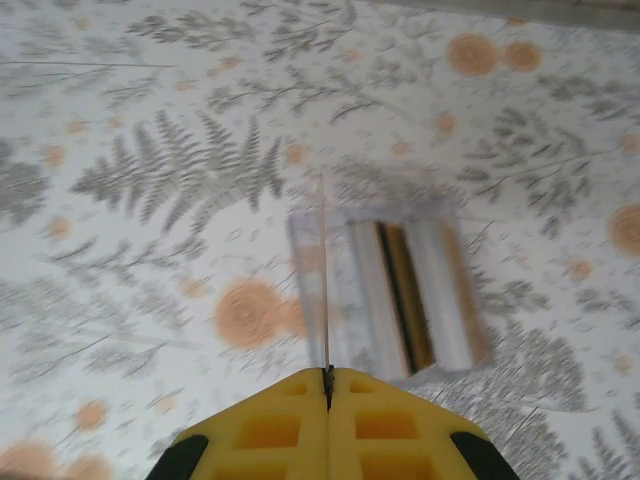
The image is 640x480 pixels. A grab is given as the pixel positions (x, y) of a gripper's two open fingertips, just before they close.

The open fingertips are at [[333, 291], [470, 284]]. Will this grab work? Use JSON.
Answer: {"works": true}

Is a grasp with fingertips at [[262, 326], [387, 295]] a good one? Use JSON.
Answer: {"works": false, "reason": "finger_hits_object"}

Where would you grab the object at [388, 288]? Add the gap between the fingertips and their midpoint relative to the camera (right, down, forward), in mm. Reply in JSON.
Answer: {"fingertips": [[340, 305], [466, 284]], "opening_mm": 81, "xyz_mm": [51, 35, 248]}

